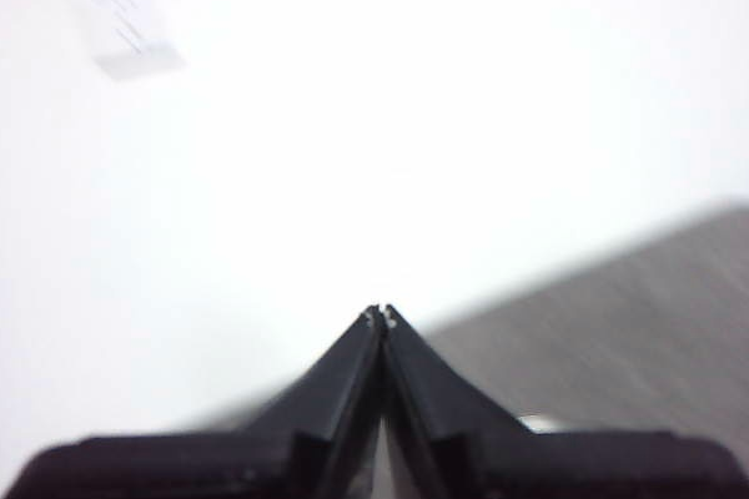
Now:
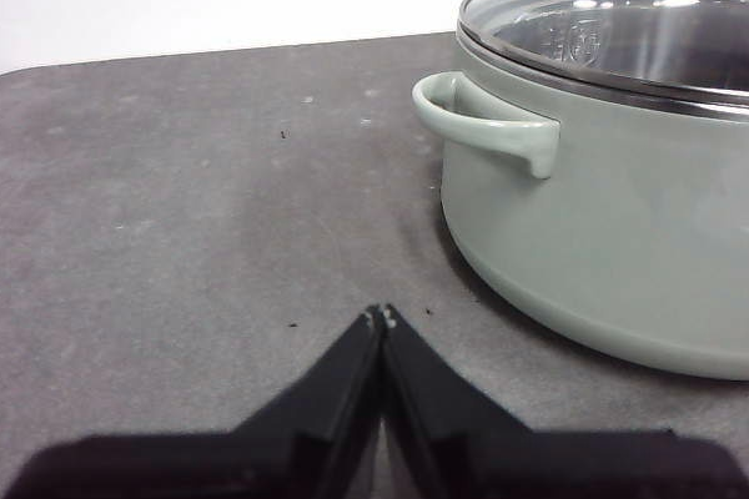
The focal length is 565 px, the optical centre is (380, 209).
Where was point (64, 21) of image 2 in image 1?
[4, 449]
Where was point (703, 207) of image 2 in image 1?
out of view
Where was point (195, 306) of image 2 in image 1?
out of view
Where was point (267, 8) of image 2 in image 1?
[197, 375]
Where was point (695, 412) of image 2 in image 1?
out of view
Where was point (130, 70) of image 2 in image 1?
hidden
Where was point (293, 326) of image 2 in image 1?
out of view
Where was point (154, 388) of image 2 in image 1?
out of view
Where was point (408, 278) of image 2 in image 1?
out of view
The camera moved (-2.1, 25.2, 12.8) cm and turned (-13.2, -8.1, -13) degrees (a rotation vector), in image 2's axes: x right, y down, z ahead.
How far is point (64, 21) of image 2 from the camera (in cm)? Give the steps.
Match in image 1: (4, 449)
Lens distortion: small
Corrected for the turn = (4, 449) rotated by (13.2, 8.1, 13) degrees = (100, 226)
Parallax in y = 226 - 21 = 205 px
Pixels from centre = 226 - 209 = 17 px
Depth = (focal length × move down - pixels from centre × move ahead) / parallax = (565 × 25.2 - 17 × 12.8) / 205 = (14238 - 217.6) / 205 = 14020.4 / 205 = 68.4 cm
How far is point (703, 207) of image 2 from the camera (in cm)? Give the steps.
Match in image 1: out of view, so can't triangulate
Depth ≈ 20.0 cm
